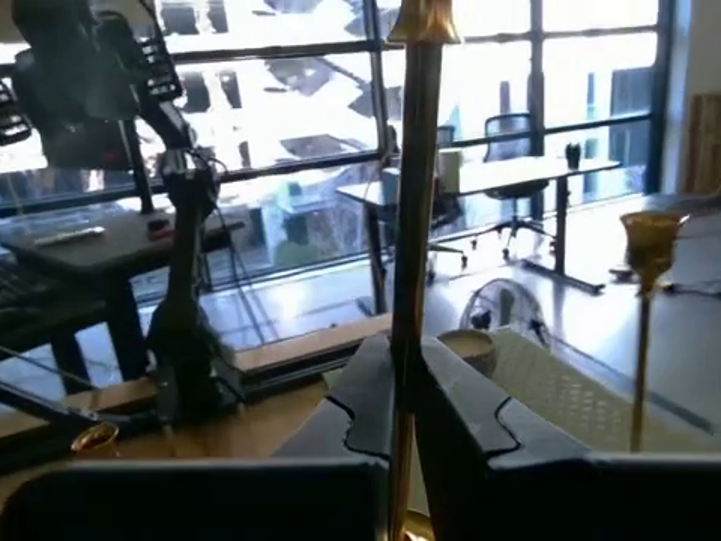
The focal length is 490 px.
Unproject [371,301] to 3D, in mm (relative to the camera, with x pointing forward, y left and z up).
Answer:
(3253, -77, -205)

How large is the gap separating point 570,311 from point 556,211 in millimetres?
759

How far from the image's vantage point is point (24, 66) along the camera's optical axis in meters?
0.44

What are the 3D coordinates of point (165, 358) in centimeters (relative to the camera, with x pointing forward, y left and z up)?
(70.7, 28.3, -12.8)

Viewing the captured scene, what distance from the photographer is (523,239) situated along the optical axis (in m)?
3.96

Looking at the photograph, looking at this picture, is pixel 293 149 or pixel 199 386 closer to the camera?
pixel 199 386

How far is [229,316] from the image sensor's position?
3297 millimetres

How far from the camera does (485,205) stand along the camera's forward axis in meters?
4.08

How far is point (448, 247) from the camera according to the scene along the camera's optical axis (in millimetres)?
4043

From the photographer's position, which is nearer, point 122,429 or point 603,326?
point 122,429

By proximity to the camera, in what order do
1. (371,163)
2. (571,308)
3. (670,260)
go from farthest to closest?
(371,163) > (571,308) > (670,260)

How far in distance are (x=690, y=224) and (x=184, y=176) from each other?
460.9cm

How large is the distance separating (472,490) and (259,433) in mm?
671

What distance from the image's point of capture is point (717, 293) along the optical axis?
9.369ft

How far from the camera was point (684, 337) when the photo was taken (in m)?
2.44

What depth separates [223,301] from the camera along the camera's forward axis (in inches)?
139.60

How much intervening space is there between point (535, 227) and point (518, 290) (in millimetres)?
2152

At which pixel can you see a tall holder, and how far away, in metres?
(413, 197), 0.089 metres
